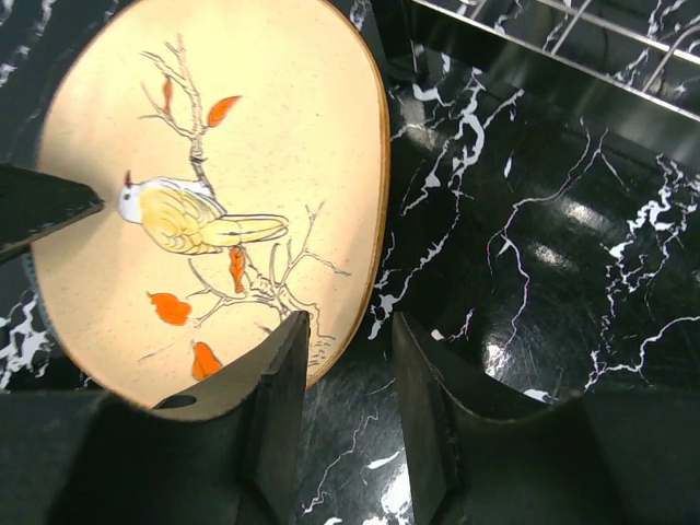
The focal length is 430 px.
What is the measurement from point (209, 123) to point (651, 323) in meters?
0.234

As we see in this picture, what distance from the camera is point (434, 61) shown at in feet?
0.777

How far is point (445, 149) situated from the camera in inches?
9.12

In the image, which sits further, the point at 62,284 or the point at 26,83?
the point at 26,83

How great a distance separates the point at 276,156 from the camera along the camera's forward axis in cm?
19.3

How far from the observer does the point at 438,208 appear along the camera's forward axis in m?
0.230

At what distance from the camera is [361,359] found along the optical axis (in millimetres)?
233

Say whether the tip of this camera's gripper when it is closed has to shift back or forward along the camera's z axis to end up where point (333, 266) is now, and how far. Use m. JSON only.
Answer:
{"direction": "forward", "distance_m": 0.024}

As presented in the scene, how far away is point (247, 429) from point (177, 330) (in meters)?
0.159

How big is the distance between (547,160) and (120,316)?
9.18 inches

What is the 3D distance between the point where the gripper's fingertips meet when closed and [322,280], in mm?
33

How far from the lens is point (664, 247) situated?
203mm

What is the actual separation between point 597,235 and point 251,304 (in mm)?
171

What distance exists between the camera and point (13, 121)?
30.7cm

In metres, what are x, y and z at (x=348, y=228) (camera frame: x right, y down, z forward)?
(-0.002, -0.015, 0.168)

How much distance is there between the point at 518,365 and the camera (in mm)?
213

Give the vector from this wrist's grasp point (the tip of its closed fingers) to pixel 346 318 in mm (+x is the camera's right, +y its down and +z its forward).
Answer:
(-1, 1, 20)

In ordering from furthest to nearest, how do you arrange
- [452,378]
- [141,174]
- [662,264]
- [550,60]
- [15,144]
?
[15,144], [141,174], [662,264], [550,60], [452,378]

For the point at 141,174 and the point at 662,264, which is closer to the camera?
the point at 662,264

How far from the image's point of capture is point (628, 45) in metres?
0.214

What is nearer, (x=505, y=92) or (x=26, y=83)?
(x=505, y=92)

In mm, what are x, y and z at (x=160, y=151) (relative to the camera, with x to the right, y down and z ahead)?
(-101, -60, 220)

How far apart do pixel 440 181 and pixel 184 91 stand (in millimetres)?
139

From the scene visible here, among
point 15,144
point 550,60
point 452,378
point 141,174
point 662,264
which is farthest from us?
point 15,144

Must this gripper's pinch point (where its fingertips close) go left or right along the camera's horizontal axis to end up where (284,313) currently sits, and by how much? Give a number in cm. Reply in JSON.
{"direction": "left", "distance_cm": 2.9}

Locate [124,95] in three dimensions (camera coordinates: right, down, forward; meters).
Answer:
(-0.121, -0.090, 0.223)

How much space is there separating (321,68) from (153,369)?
0.156m
